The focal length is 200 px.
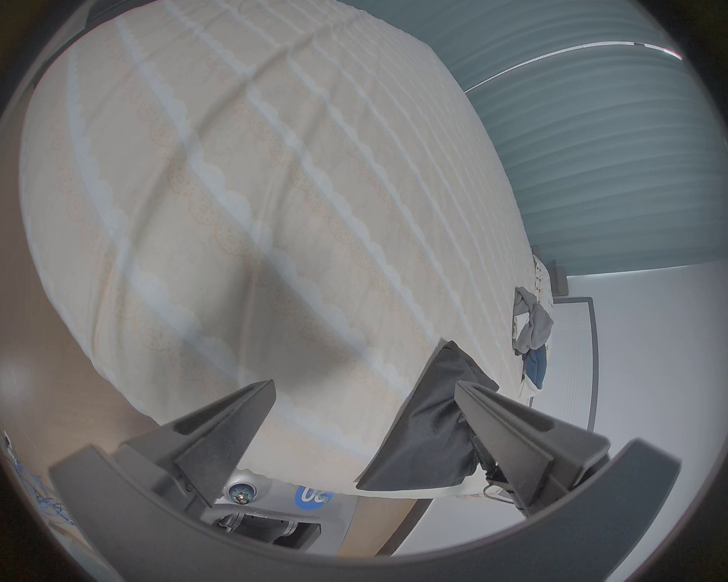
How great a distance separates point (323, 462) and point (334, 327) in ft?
0.403

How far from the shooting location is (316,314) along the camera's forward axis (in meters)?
0.145

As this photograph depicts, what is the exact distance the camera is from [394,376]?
19.2 centimetres

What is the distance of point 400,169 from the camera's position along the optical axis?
0.225 m

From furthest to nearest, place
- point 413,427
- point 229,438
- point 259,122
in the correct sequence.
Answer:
point 413,427
point 259,122
point 229,438

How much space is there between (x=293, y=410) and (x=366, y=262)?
137mm

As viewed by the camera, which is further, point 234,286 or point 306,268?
point 306,268

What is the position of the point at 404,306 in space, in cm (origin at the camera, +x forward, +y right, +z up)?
(21.0, 4.5, -1.7)

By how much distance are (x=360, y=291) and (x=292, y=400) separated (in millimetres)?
103

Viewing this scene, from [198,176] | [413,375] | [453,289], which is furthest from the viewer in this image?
[453,289]

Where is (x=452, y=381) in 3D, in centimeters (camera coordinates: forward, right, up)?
(21.3, 10.8, -11.0)

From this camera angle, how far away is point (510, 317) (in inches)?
20.65

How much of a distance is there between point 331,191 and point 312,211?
0.030 meters

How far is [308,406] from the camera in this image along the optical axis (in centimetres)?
13.4

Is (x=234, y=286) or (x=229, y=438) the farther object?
(x=234, y=286)

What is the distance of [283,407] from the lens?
0.122 meters

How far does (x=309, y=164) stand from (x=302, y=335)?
14.2 cm

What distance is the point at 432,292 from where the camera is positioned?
0.803 feet

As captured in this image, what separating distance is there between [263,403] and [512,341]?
71.2 cm

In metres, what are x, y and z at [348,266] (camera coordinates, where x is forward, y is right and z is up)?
(0.167, -0.012, 0.021)

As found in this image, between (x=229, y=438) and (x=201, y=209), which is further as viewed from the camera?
(x=201, y=209)

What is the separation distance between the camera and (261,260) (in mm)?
122

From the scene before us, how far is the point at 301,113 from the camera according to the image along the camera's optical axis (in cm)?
14.2
